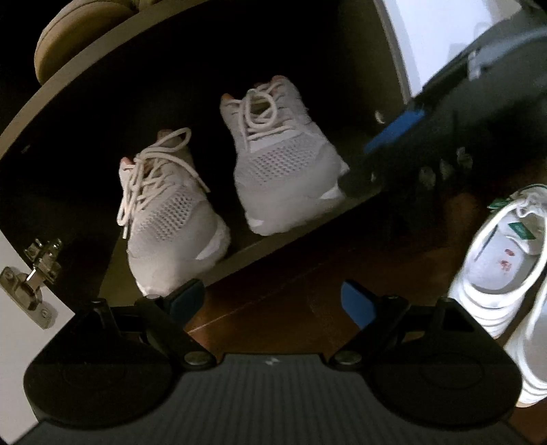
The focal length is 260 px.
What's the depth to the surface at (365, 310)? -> Relative to the camera, the surface at (365, 310) sits at a depth of 11.0 centimeters.
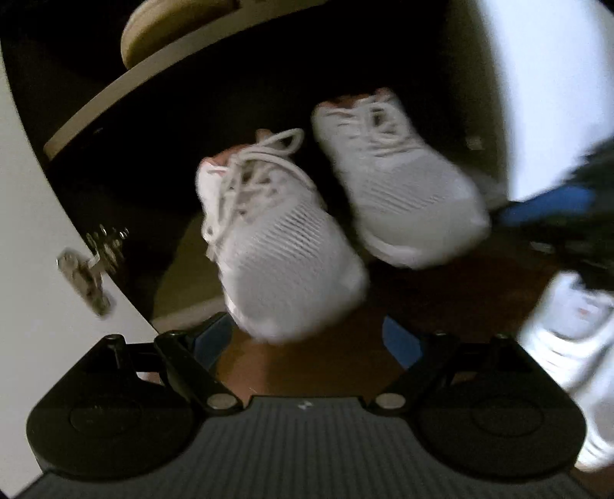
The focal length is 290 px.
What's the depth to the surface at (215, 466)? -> Relative to the camera, the surface at (215, 466) sits at a depth of 4.0 centimeters.
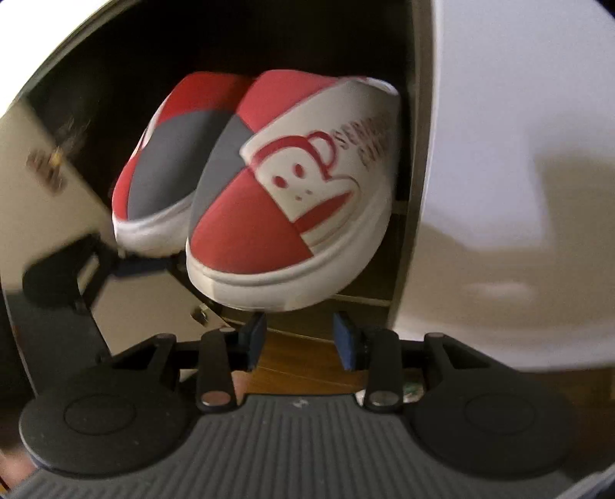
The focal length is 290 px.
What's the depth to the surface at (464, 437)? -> Relative to the camera, the surface at (464, 437) sits at a depth of 4.2 centimeters.
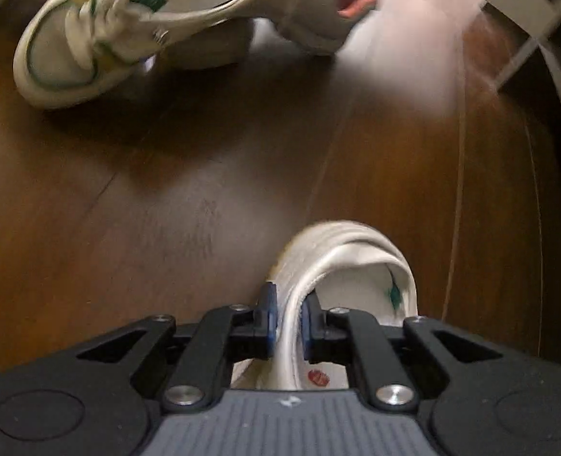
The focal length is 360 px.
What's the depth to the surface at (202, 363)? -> Relative to the camera, the surface at (202, 363) sits at a depth of 6.9 centimeters.
